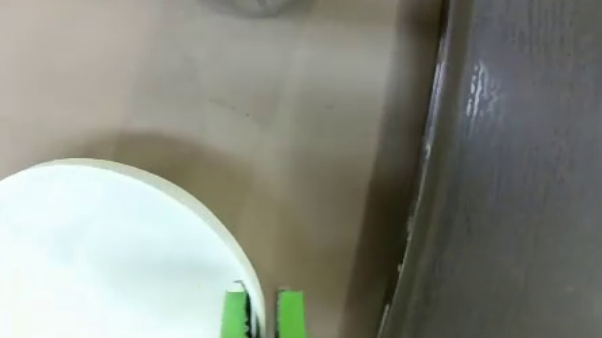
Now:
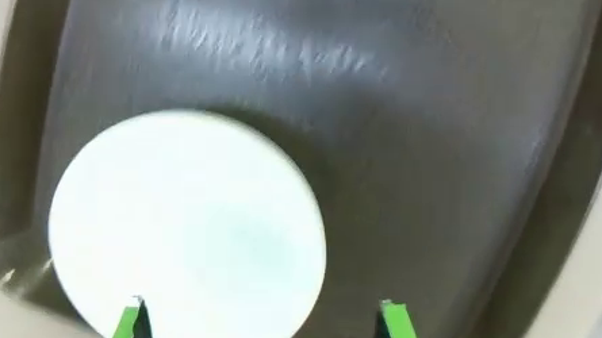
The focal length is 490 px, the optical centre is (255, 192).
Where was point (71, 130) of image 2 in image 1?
[456, 274]
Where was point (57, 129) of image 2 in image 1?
[437, 276]
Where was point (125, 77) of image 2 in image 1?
[529, 202]
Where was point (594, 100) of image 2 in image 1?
out of view
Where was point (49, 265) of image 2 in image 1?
out of view
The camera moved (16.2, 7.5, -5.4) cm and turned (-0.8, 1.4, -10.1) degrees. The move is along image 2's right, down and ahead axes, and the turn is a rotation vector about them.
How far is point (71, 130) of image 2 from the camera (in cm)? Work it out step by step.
Same point in image 1: (456, 274)
Lens distortion: too large to triangulate
Depth ≈ 23.6 cm
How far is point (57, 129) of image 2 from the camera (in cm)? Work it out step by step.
Same point in image 1: (437, 276)
Lens distortion: too large to triangulate
Depth ≈ 23.7 cm
